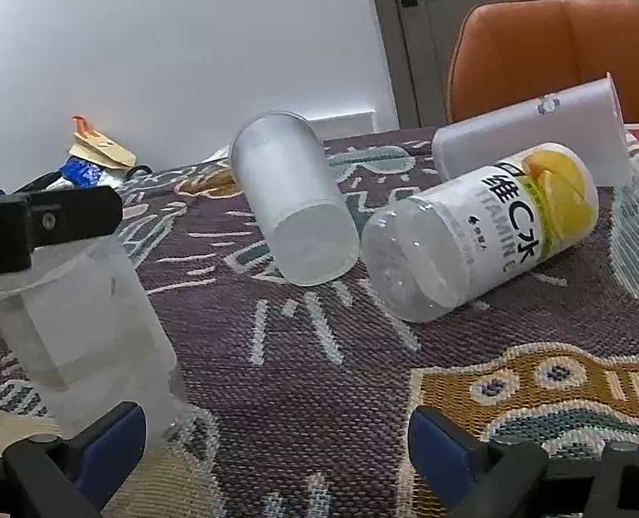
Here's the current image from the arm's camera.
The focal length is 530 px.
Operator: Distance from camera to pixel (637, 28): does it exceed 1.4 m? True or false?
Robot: false
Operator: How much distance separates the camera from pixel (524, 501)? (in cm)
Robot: roughly 7.4 cm
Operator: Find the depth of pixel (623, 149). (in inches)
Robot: roughly 12.3 in
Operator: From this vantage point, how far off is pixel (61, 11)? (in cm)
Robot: roughly 178.6 cm
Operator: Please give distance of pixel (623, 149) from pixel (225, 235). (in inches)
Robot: roughly 12.3 in
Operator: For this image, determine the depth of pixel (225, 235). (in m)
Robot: roughly 0.433 m
